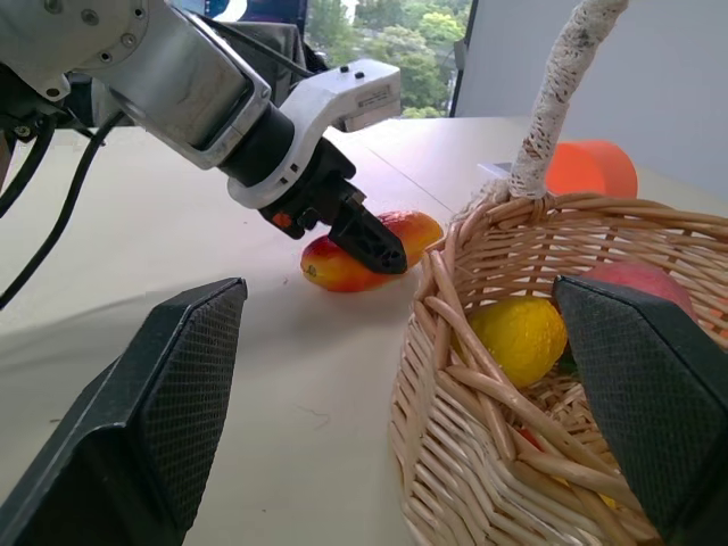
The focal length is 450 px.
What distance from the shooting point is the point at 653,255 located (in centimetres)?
24.3

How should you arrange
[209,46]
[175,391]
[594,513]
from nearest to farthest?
[175,391], [594,513], [209,46]

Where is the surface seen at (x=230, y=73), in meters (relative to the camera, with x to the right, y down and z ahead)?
(-0.061, -0.094, 0.211)

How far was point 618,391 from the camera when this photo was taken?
78 mm

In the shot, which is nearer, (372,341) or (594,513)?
(594,513)

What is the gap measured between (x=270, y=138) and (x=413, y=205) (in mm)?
246

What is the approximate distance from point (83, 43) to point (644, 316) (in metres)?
0.21

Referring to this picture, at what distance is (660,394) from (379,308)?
0.23 metres

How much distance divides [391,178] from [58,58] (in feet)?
1.24

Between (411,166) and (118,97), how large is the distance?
0.40 meters

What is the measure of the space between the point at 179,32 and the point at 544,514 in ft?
0.74

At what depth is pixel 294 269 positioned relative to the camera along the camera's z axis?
32.5cm

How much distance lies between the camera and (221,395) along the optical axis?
83mm

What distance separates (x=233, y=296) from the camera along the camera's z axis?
93 mm

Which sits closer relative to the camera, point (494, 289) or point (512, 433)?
point (512, 433)

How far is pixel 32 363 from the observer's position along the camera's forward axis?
0.23 metres

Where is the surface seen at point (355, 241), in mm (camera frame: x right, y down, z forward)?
(-2, -19, 277)

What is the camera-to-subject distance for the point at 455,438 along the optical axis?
0.14m

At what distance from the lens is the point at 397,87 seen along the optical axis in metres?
0.26

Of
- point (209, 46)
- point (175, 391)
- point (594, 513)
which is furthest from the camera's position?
point (209, 46)

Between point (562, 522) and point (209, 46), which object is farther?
point (209, 46)

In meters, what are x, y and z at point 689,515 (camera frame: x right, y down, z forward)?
(0.047, 0.035, 0.064)

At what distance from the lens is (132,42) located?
0.622 ft
